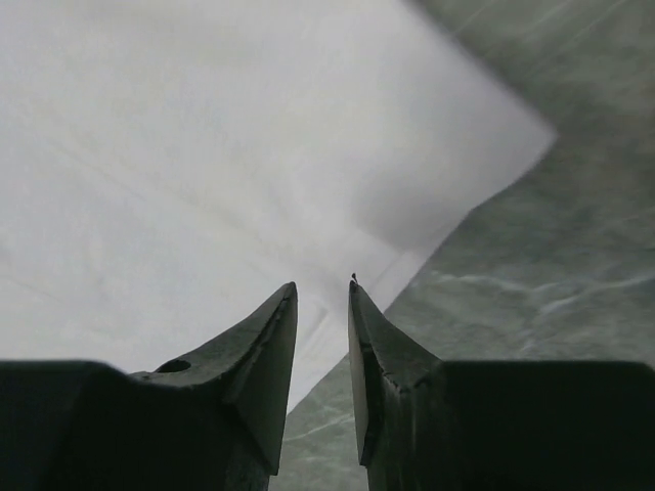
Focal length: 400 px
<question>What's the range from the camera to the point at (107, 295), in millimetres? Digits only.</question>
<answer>229</answer>
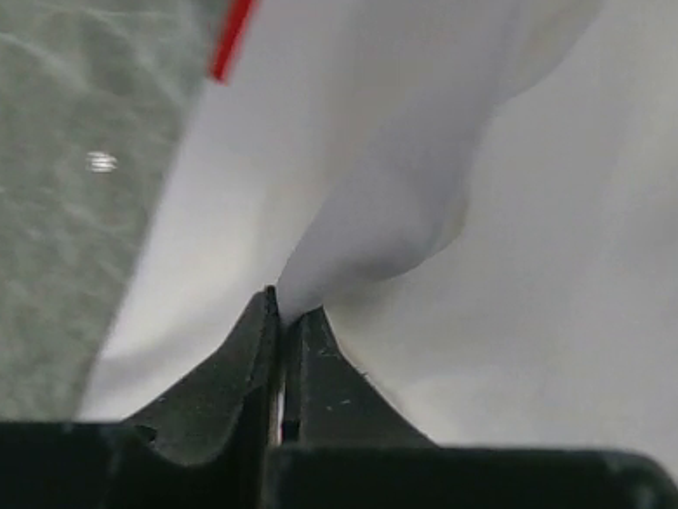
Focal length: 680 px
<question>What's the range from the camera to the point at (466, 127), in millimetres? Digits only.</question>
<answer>176</answer>
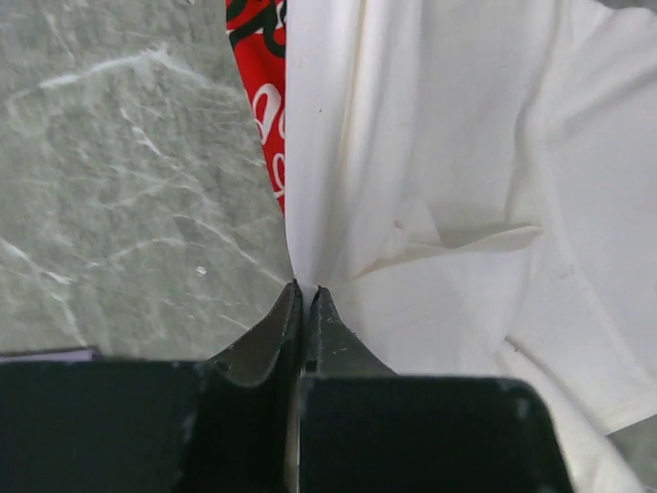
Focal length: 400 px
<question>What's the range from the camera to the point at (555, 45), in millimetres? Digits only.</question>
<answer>214</answer>
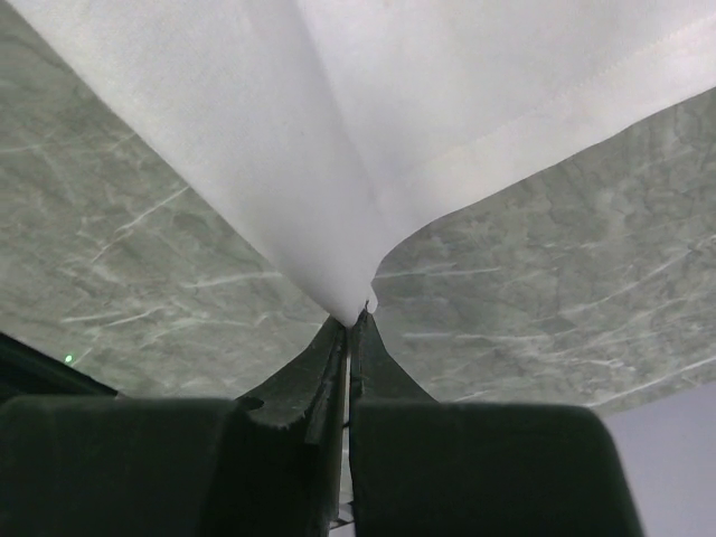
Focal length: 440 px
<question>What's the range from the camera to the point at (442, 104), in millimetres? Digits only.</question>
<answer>138</answer>
